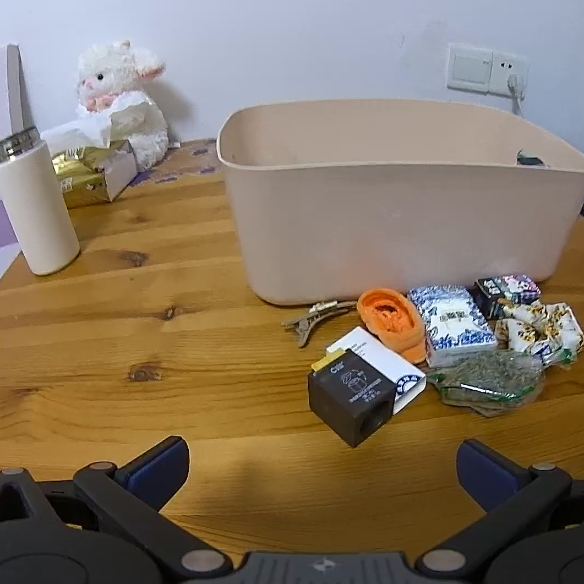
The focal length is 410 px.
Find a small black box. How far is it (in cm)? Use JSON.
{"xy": [352, 397], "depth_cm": 21.5}
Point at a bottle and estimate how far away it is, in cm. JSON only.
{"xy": [25, 178], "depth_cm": 29.1}
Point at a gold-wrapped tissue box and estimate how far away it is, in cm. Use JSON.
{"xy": [92, 175], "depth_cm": 45.7}
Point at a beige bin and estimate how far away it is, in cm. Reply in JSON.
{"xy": [349, 198], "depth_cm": 23.9}
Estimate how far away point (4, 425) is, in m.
0.233
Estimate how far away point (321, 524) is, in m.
0.197
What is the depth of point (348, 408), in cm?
21.1
